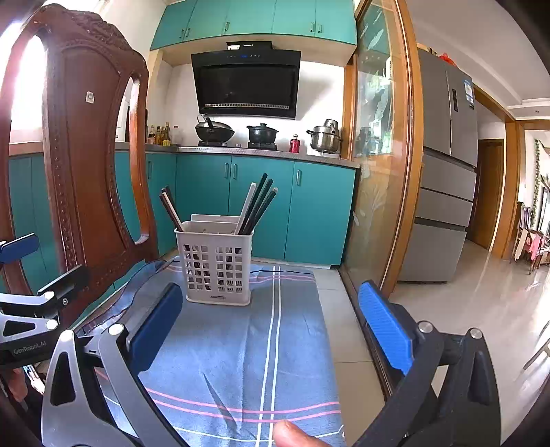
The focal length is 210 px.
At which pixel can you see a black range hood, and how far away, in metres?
[246, 83], 1.469 metres

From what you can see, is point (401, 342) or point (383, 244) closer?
point (401, 342)

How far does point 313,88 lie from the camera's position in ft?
5.396

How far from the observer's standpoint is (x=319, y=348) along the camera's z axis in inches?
11.21

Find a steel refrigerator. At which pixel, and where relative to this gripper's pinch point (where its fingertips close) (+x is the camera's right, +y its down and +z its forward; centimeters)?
[443,165], offset (119.8, -43.7, 95.6)

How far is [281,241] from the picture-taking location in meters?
1.482

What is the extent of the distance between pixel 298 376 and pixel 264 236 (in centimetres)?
125.5

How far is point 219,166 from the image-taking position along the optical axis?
4.500ft

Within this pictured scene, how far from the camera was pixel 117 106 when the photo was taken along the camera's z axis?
31.0 cm

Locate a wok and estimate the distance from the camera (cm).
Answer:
(214, 130), 142.1 cm

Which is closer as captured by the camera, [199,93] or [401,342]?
[401,342]

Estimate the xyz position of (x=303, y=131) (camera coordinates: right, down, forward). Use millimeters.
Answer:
(274, -809, 1739)

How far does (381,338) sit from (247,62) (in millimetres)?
1810

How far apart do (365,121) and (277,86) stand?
30.28 inches

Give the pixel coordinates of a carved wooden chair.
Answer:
(85,165)

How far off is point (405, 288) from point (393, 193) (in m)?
0.862

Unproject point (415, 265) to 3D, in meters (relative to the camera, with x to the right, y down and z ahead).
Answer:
(1.035, 0.309, 1.261)

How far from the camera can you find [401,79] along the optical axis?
67.4 cm

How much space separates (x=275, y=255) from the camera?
1.516 m

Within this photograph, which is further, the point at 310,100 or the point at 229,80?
the point at 310,100

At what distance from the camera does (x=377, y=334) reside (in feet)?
0.267
